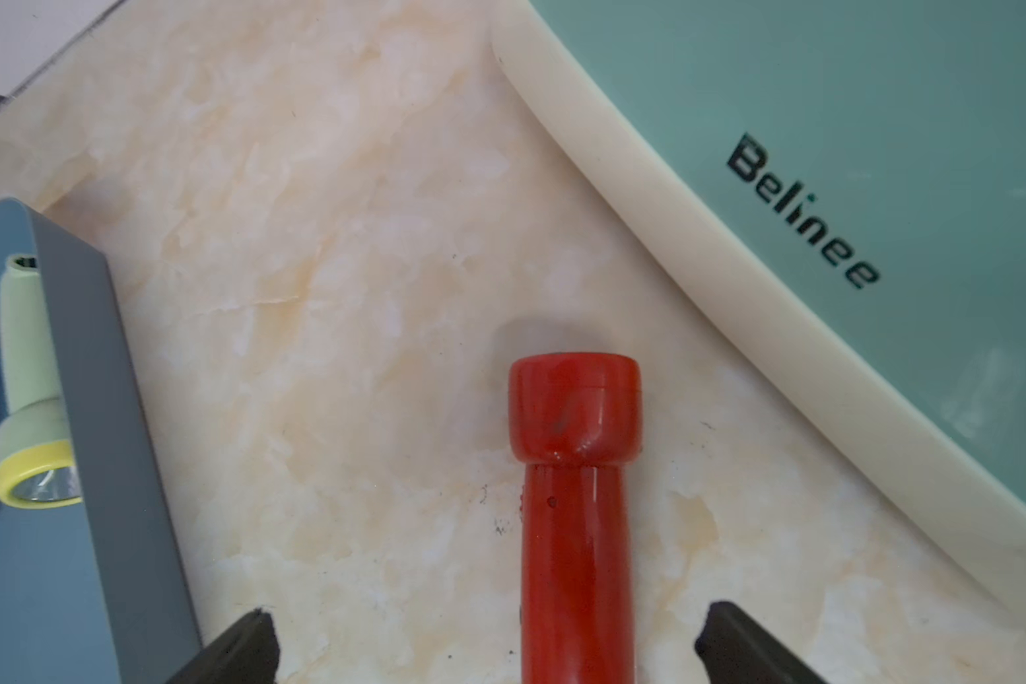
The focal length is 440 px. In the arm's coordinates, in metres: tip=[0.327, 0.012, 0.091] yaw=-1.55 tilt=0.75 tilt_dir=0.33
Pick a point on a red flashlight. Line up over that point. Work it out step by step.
Red flashlight: pixel (574, 394)
Spot straight below the gripper: (538, 595)
Gap right in the picture ≈ 0.014 m
Gap up in the picture ≈ 0.057 m
Picture right, in the arm's axes = (cos(yaw), sin(yaw)) = (cos(-1.55), sin(-1.55)) = (0.021, -1.000)
Picture up, in the arm's axes = (-sin(yaw), cos(yaw)) = (1.000, 0.021)
Move = gap right × picture right + gap up × picture up = 0.014 × (0.021, -1.000) + 0.057 × (1.000, 0.021) = (0.057, -0.013) m
Target = tip + move = (0.327, 0.012) + (0.057, -0.013) = (0.384, -0.001) m
Length of the move = √(0.057² + (-0.013)²) = 0.058 m
Lined up to begin with (within 0.02 m)? 0.058 ≥ 0.02, so no
